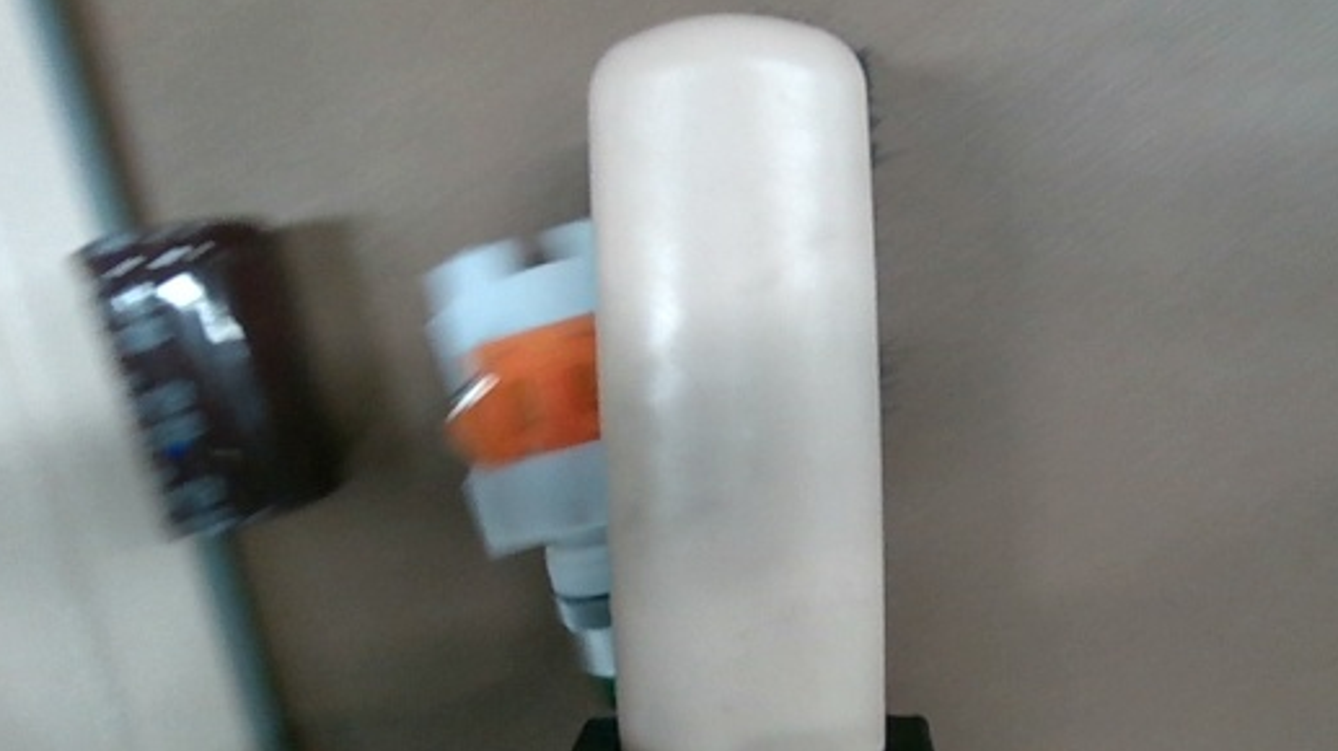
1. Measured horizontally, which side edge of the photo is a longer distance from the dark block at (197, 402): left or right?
right
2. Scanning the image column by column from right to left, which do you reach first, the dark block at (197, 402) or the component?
the component
